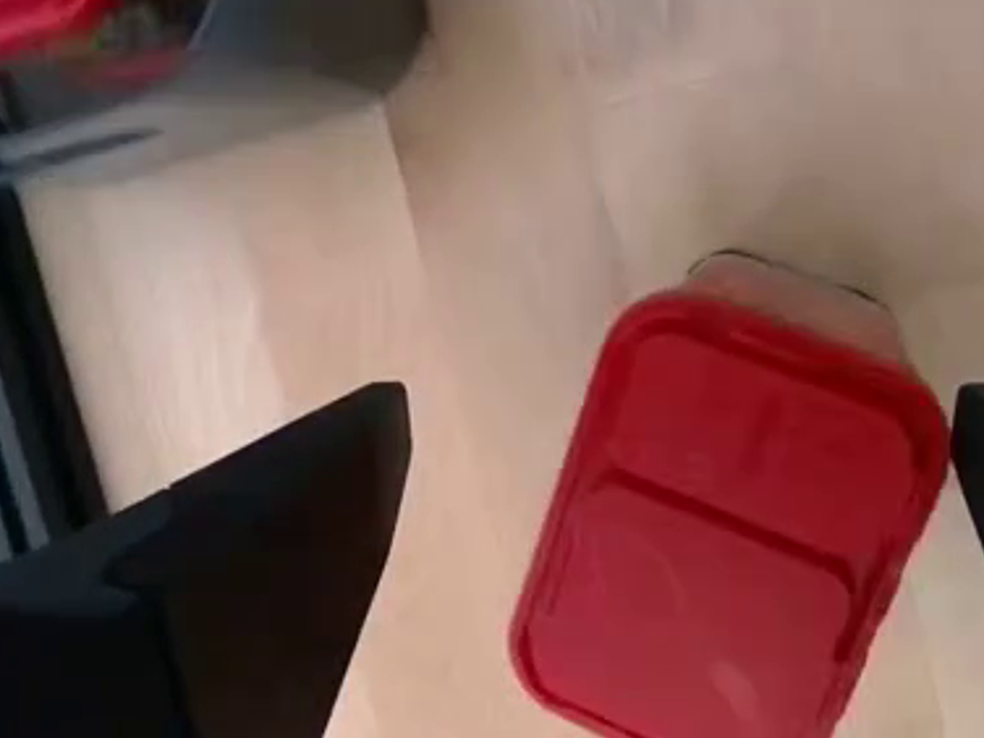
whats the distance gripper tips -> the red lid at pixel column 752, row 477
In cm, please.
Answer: 1.1 cm
